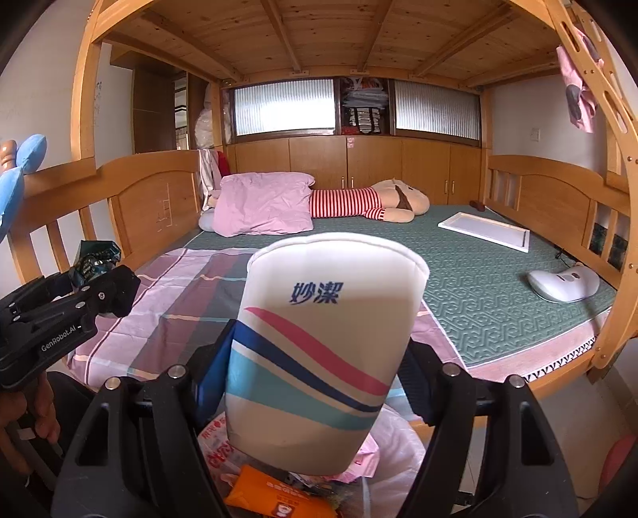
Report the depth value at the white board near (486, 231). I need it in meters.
Around 1.034 m.
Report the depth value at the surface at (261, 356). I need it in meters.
Around 0.078 m.
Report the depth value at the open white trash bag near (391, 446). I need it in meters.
Around 0.223 m.
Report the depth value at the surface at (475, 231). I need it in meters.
Around 1.032 m.
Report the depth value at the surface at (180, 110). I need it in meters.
Around 3.056 m.
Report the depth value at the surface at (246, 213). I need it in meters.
Around 1.120 m.
